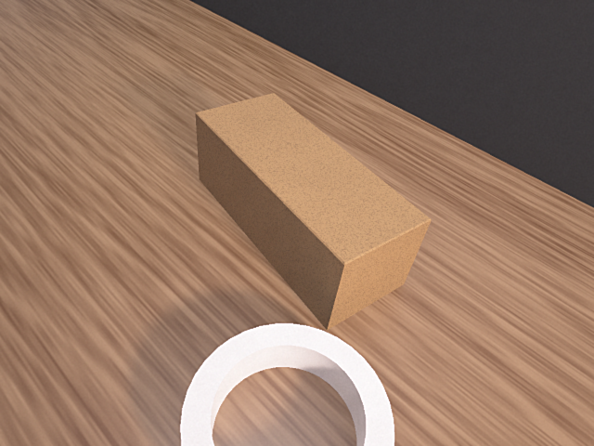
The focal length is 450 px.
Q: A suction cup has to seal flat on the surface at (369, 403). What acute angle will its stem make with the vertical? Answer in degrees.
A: 0°
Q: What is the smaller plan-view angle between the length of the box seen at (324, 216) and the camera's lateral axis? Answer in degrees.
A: 54°
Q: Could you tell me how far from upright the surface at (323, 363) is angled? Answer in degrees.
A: 0°
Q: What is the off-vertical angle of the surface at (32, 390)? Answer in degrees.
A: 90°
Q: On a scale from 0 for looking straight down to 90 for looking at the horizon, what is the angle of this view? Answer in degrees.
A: 46°
